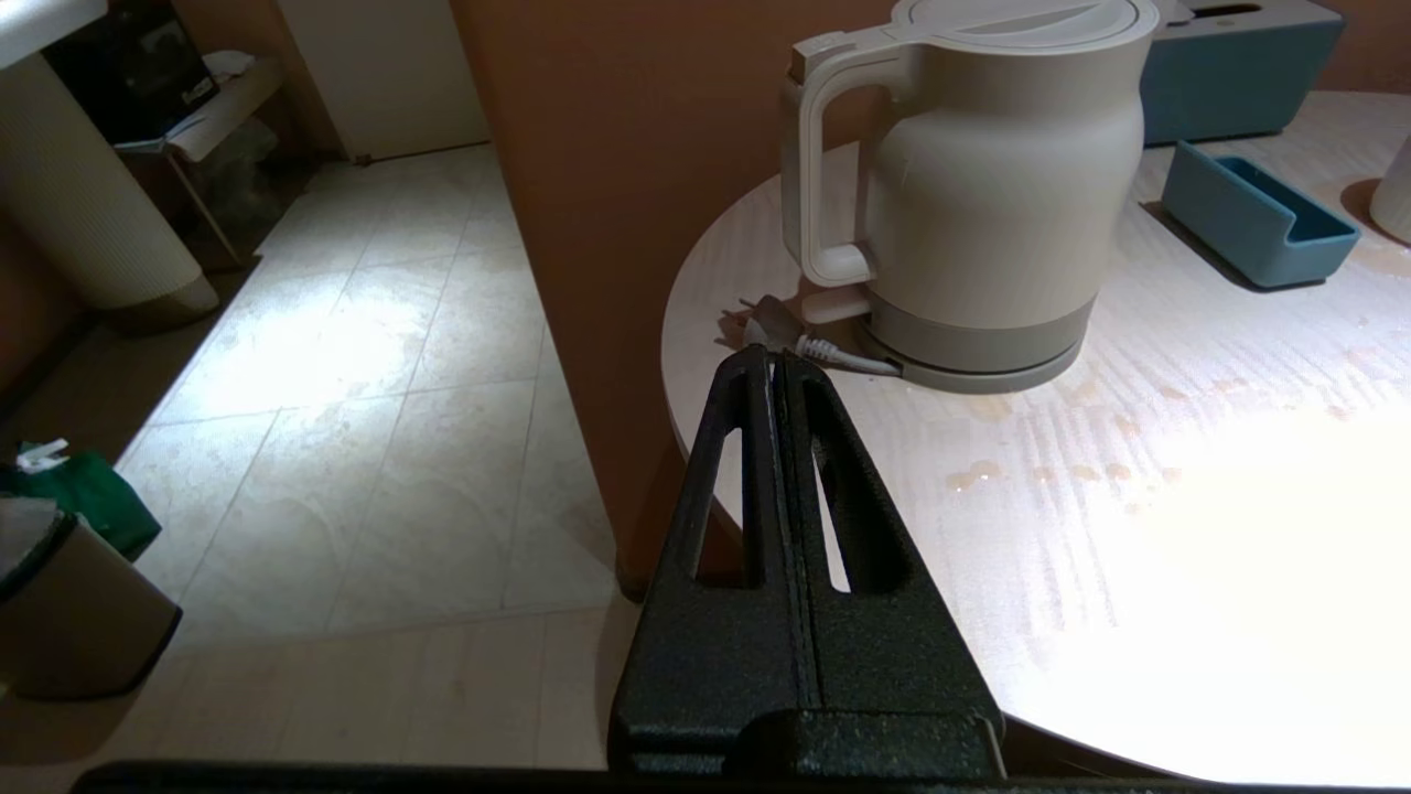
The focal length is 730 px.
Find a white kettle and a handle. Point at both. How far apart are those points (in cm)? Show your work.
White kettle: pixel (1001, 147), depth: about 34.5 cm
Handle: pixel (844, 62), depth: about 34.2 cm
Gap in the image plane: about 8.5 cm
Depth gap = 34.5 - 34.2 = 0.3 cm
Straight-line distance = sqrt(gap in the image plane^2 + depth gap^2) = sqrt(8.5^2 + 0.3^2) = 8.5 cm
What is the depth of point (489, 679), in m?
1.195
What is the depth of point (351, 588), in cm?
136.0
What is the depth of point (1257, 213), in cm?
46.8
